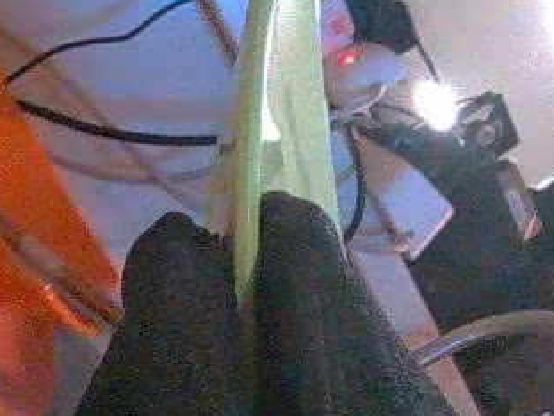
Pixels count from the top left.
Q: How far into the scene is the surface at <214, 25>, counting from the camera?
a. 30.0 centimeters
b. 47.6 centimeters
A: b.
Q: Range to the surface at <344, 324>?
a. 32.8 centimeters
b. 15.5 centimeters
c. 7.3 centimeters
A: c.
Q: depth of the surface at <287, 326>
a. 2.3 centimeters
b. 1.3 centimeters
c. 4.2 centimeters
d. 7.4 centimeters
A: d.
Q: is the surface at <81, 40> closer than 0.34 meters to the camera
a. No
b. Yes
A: a.
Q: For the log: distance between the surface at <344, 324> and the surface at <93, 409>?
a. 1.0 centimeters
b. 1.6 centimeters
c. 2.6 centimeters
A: c.
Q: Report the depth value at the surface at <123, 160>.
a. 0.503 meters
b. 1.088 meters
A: a.
